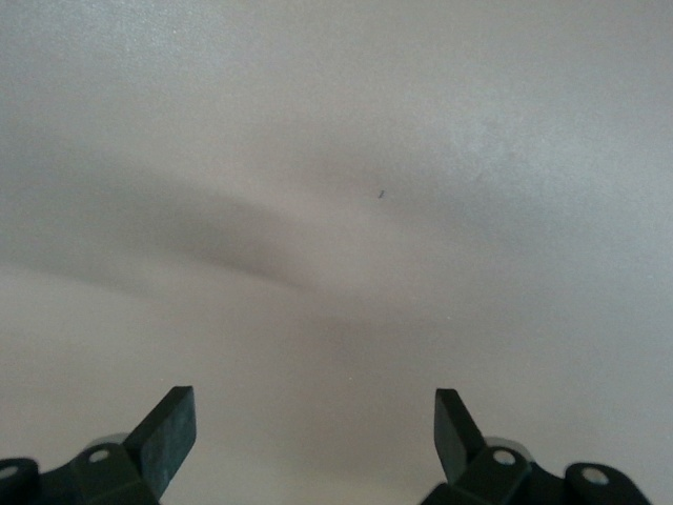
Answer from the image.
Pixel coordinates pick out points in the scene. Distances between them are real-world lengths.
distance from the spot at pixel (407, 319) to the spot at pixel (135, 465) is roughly 178 mm
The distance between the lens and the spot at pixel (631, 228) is 244 mm.
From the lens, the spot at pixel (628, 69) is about 209 mm away.
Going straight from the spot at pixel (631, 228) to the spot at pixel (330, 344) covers 196 mm.
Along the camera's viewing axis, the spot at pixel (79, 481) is 94 mm out.
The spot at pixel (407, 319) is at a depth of 253 mm.
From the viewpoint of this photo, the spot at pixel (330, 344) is 254 mm away.
